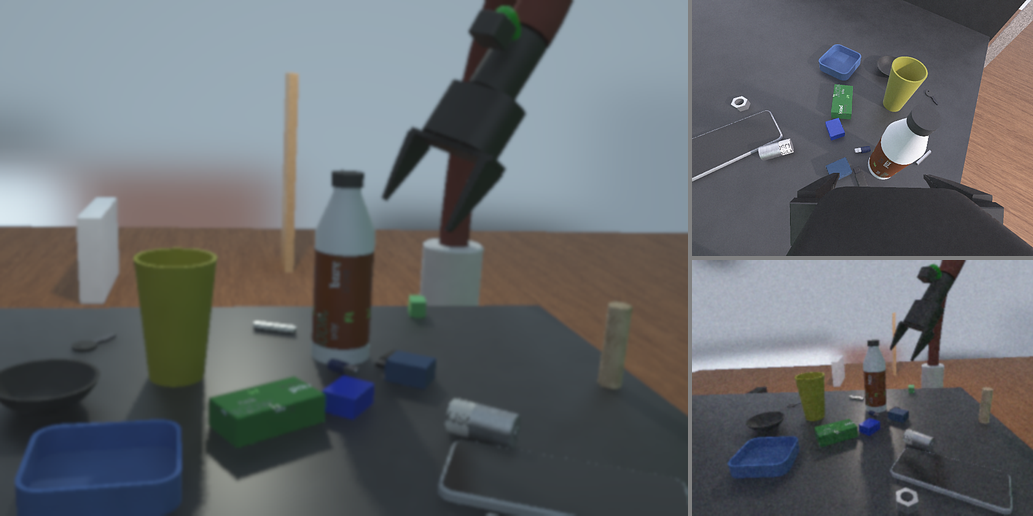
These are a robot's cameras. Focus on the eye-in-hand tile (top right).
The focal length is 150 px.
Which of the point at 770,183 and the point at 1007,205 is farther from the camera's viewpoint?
the point at 1007,205

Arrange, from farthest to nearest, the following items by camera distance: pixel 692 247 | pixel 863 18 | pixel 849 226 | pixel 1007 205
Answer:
pixel 1007 205 > pixel 863 18 > pixel 692 247 > pixel 849 226

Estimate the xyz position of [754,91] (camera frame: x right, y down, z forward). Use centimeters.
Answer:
(-24.2, -8.2, 34.2)

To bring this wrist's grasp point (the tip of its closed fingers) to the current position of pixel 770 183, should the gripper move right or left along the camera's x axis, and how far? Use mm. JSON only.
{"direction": "left", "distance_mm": 175}

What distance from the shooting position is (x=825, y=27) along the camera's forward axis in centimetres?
49.2

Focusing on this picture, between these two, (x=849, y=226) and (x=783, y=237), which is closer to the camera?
(x=849, y=226)

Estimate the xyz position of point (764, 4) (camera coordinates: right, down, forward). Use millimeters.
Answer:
(-323, -405, 504)

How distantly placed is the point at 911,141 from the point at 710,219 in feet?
1.009

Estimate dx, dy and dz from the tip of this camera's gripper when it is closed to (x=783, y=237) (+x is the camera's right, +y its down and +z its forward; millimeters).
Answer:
(-136, 116, 76)

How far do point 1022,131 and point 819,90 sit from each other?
198.7 centimetres

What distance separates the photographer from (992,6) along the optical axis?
0.546 m

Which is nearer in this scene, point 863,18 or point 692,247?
point 692,247

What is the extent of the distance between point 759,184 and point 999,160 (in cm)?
168.8

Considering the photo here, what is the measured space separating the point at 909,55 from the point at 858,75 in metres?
0.192

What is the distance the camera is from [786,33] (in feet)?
1.479

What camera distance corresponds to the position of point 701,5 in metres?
0.458

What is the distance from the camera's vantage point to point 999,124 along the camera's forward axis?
4.854 feet

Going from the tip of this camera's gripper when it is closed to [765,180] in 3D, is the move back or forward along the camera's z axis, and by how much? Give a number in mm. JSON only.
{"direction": "forward", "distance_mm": 109}

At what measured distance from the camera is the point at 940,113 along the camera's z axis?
1.263 feet

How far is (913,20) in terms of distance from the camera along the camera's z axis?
1.927 ft

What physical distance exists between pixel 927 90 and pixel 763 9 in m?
0.568

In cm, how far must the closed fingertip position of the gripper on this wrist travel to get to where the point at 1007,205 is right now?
150.3

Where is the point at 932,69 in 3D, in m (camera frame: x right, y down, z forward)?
(0.211, -0.174, 0.461)

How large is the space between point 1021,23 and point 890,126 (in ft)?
7.176

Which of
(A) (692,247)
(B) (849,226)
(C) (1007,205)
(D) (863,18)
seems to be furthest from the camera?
(C) (1007,205)

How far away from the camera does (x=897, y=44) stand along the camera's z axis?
0.498 m

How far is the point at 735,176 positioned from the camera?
0.846 feet
